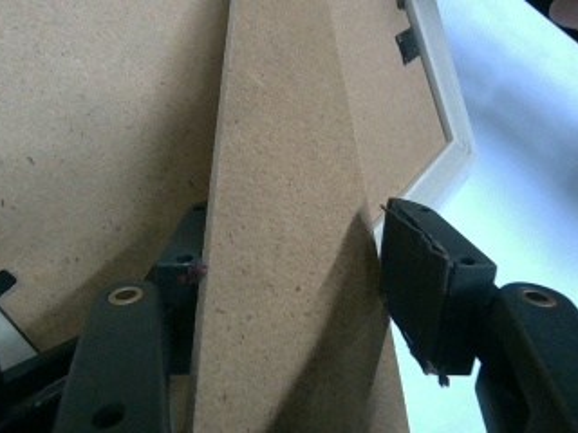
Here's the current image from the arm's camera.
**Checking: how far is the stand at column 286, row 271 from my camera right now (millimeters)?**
82mm

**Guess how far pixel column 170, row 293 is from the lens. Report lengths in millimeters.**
74mm

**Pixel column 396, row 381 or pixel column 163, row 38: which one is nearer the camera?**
pixel column 396, row 381

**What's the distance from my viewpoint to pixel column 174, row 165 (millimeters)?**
140mm

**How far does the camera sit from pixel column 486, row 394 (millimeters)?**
72mm

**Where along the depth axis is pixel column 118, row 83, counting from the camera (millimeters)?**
131mm

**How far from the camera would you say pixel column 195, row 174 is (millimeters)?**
141mm

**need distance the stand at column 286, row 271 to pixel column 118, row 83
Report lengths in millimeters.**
95mm

